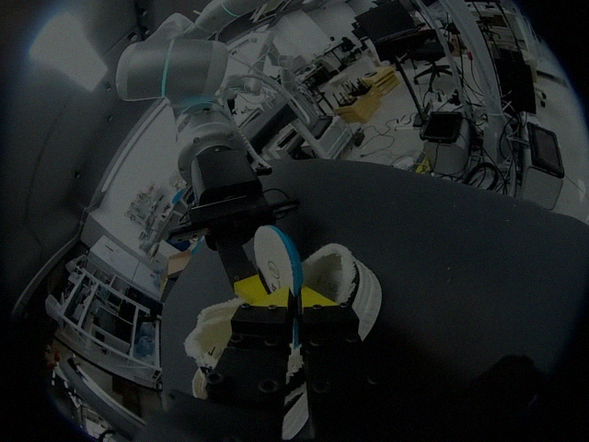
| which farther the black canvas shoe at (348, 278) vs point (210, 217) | point (210, 217) |
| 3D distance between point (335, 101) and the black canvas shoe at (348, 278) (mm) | 2439 |
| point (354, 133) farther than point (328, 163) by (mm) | 1425 |
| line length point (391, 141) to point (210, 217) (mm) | 1650 |
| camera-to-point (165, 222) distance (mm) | 3531 |
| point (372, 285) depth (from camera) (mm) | 124 |
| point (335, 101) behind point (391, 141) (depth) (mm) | 627 |
